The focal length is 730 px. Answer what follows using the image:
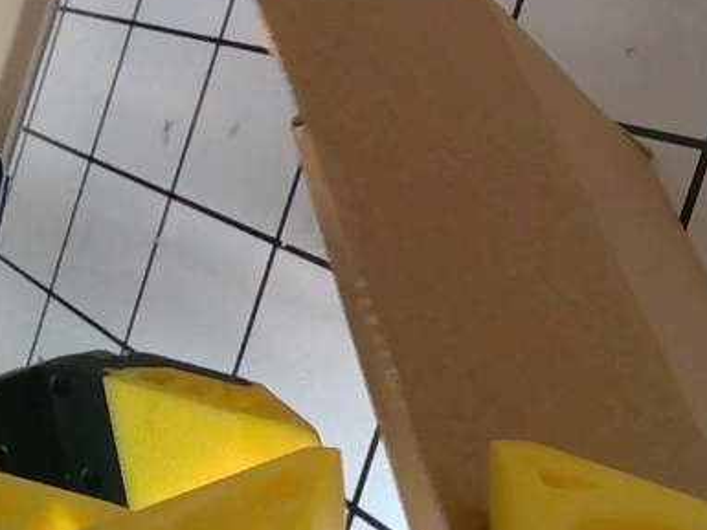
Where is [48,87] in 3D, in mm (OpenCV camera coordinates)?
(-237, -139, 569)

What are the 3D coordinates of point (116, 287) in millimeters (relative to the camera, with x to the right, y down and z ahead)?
(-154, 14, 484)

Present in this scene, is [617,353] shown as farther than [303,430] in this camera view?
No

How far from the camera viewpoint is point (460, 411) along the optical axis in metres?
0.101

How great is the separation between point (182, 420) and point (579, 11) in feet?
0.759

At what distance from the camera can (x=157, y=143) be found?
0.473 meters

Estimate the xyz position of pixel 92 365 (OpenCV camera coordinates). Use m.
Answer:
(-0.069, 0.027, 0.200)

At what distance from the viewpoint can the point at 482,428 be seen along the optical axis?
101 millimetres

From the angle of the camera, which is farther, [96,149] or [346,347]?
[96,149]

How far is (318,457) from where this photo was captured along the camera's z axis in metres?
0.087

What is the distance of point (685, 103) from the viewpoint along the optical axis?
0.268 metres

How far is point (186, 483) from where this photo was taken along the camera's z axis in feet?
0.629

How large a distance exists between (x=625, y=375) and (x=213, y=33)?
0.390m

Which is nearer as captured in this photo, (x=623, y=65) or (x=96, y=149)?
(x=623, y=65)

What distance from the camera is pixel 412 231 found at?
0.115 metres

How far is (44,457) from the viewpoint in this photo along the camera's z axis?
0.648 ft

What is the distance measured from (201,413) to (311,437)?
0.029 m

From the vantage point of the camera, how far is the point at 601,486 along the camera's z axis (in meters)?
0.076

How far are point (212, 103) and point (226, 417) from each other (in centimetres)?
29.7

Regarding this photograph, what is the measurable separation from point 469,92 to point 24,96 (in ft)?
1.786

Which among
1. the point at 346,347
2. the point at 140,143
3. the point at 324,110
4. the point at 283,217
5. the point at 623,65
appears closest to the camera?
the point at 324,110

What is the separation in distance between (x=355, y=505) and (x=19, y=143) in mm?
414

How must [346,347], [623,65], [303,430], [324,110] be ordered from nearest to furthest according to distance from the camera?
[324,110] < [303,430] < [623,65] < [346,347]
